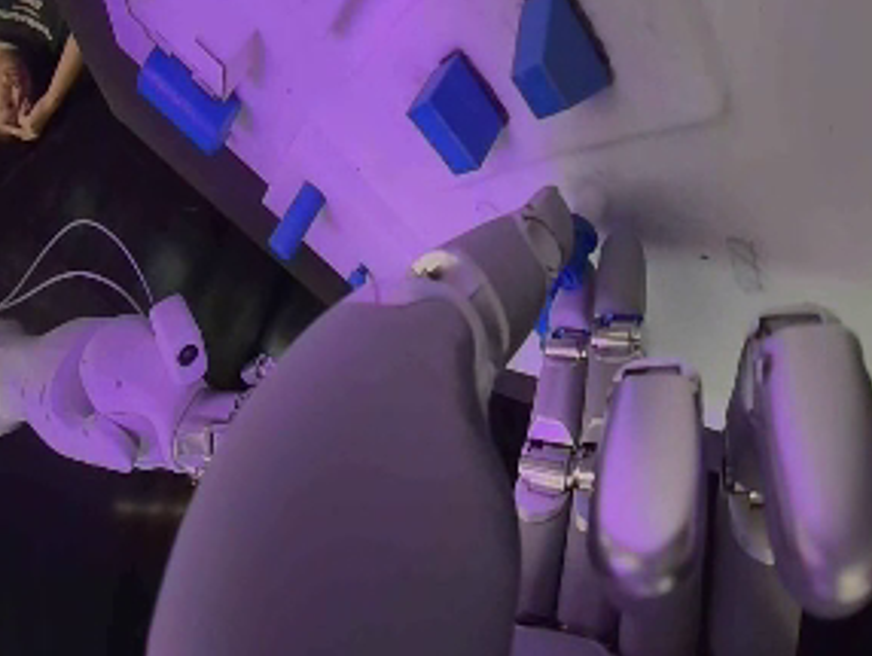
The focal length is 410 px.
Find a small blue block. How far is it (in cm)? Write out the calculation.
Pixel: (455, 108)
Opposite edges: (431, 77), (486, 150)
Size in the image = √((486 − 431)² + (150 − 77)²) = 91 px
Physical size ≈ 2.2 cm
Distance from the camera = focal length × physical size ÷ size in the image = 410 × 2.2 ÷ 91 = 9.9 cm
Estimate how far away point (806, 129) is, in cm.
6.6
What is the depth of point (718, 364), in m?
0.161
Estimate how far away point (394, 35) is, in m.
0.104
